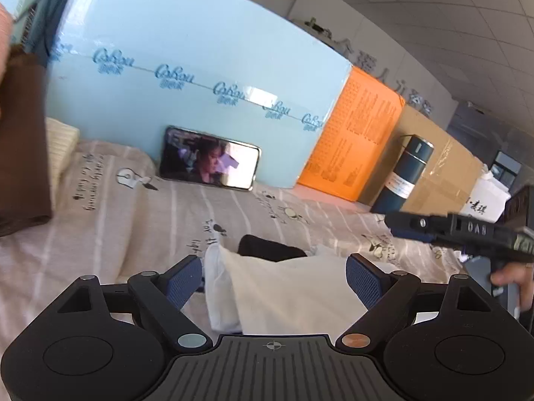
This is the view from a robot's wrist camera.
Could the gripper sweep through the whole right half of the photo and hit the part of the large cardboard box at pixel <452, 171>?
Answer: yes
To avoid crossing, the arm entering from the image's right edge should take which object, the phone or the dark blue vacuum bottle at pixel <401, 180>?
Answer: the dark blue vacuum bottle
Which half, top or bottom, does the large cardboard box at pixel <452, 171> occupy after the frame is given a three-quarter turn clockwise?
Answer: top
